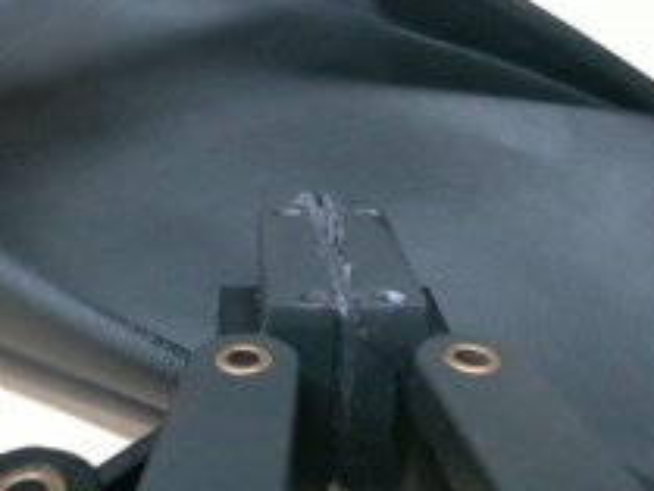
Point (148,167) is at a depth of 16.2 cm.
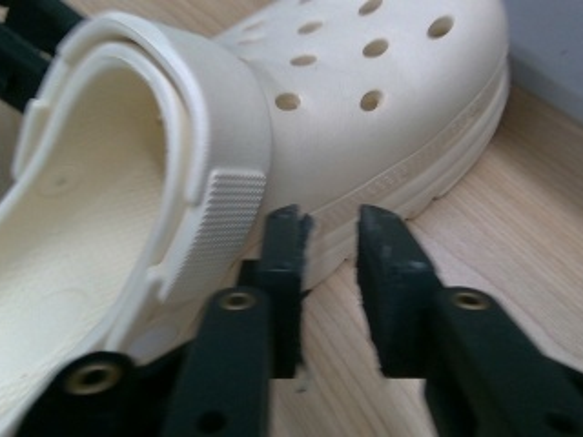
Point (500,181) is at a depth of 16.6 cm.
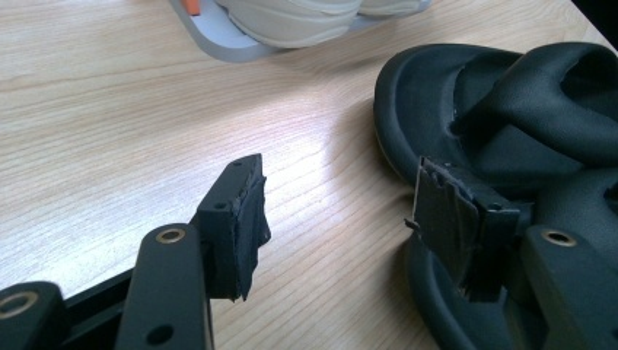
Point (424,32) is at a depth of 29.0 cm.
